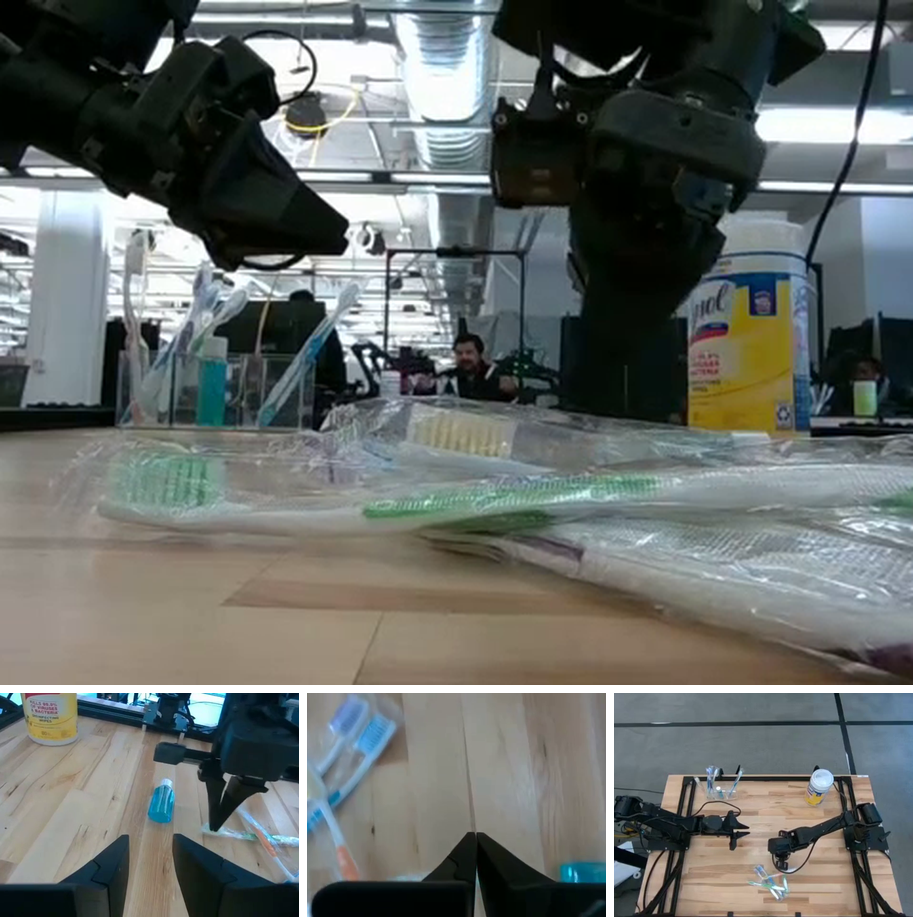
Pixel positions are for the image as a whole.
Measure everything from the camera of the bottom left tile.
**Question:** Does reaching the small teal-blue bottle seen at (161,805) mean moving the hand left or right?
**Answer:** right

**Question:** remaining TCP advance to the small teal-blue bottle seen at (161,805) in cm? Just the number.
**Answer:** 19.5

